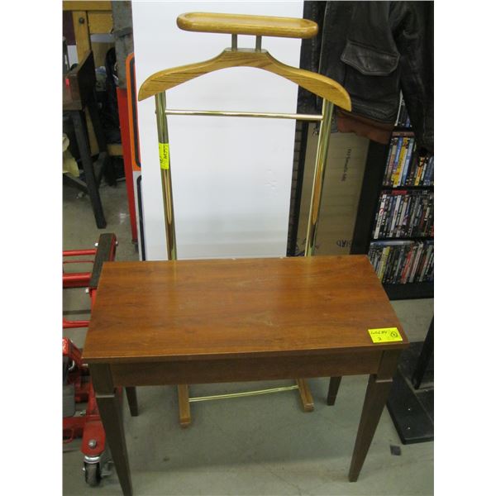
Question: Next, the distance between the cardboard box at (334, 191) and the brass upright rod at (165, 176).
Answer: 0.81 m

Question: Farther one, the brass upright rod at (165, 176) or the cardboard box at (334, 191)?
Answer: the cardboard box

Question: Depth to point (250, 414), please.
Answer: 2.15 m

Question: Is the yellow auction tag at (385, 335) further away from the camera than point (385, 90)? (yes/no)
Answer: no

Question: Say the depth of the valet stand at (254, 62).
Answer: 1.65 m

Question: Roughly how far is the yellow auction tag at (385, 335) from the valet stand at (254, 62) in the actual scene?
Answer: 0.69 m

